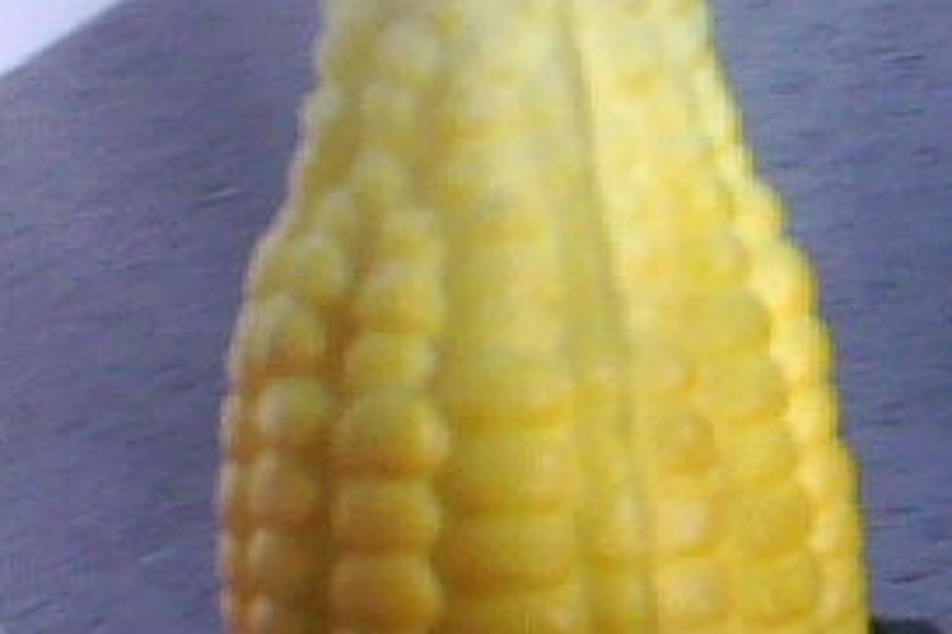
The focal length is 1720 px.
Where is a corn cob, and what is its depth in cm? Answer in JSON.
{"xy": [544, 579], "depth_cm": 9.5}
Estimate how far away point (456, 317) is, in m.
0.10
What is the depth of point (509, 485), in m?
0.10
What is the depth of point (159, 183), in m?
0.50
